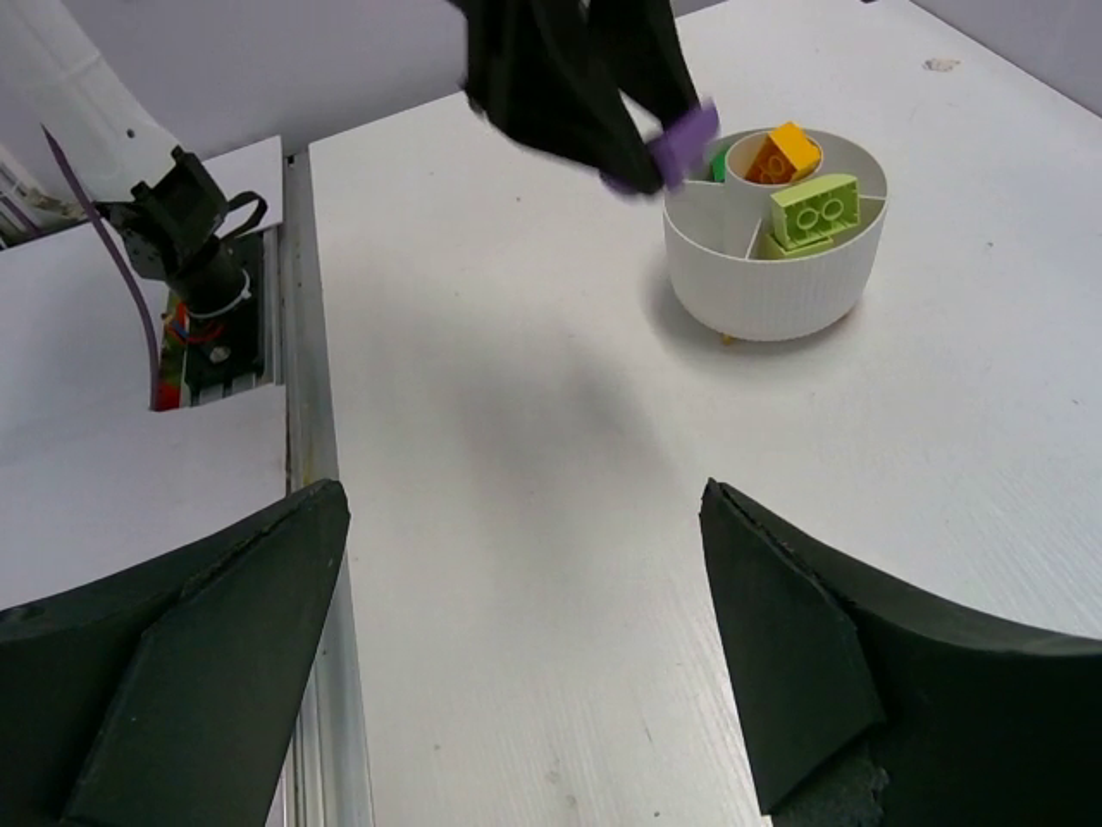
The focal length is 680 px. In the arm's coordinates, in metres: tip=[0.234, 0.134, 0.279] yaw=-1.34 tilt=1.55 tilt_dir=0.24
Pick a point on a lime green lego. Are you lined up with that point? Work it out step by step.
Lime green lego: pixel (817, 207)
Spot straight below the gripper: (621, 759)
Gap right in the image ≈ 0.145 m
Gap up in the image ≈ 0.282 m
Image right, in the arm's axes = (cos(yaw), sin(yaw)) = (cos(-1.34), sin(-1.34)) = (0.229, -0.973)
Image up, in the arm's axes = (-sin(yaw), cos(yaw)) = (0.973, 0.229)
Move = gap right × image right + gap up × image up = 0.145 × (0.229, -0.973) + 0.282 × (0.973, 0.229) = (0.308, -0.077) m
Goal = tip + move = (0.234, 0.134) + (0.308, -0.077) = (0.542, 0.057) m
Length of the move = √(0.308² + (-0.077)²) = 0.317 m
Lined up (within 0.02 m)? 0.317 ≥ 0.02, so no
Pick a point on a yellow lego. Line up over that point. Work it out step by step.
Yellow lego: pixel (789, 155)
Spot straight below the gripper: (621, 759)
Gap right in the image ≈ 0.131 m
Gap up in the image ≈ 0.305 m
Image right, in the arm's axes = (cos(yaw), sin(yaw)) = (cos(-1.34), sin(-1.34)) = (0.229, -0.973)
Image up, in the arm's axes = (-sin(yaw), cos(yaw)) = (0.973, 0.229)
Move = gap right × image right + gap up × image up = 0.131 × (0.229, -0.973) + 0.305 × (0.973, 0.229) = (0.327, -0.058) m
Goal = tip + move = (0.234, 0.134) + (0.327, -0.058) = (0.561, 0.076) m
Length of the move = √(0.327² + (-0.058)²) = 0.332 m
Lined up before moving (within 0.02 m)? 0.332 ≥ 0.02, so no
